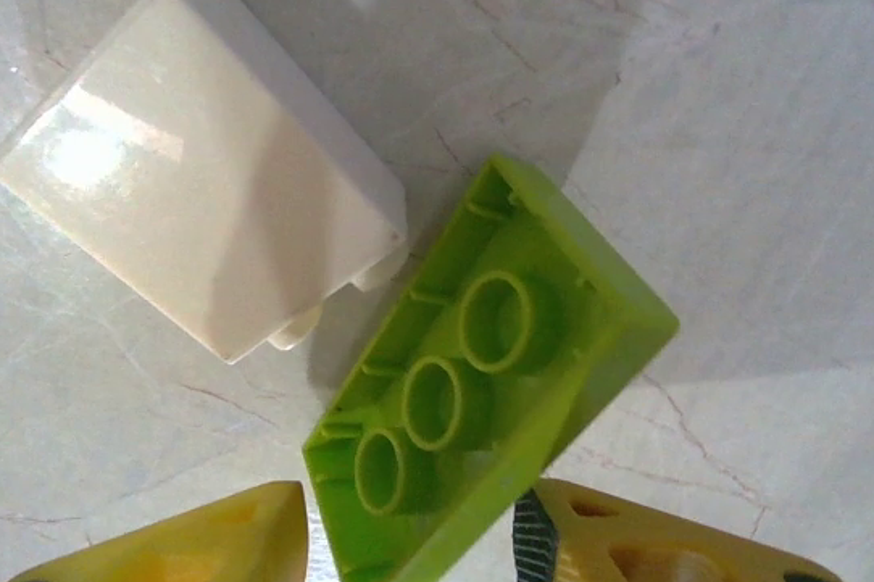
Question: If the image were rotated 180 degrees in its own plane, which side of the cream brick @ column 202, row 187 would the lime brick @ column 484, row 371 be on, right or left?
Answer: left

Question: Excluding the object nearer the left edge of the view, which one remains, the lime brick @ column 484, row 371 or the cream brick @ column 202, row 187?
Answer: the lime brick

Question: Once the picture is rotated 180 degrees, which would have the larger top-origin y pixel value, the cream brick @ column 202, row 187 or the lime brick @ column 484, row 371?
Answer: the cream brick

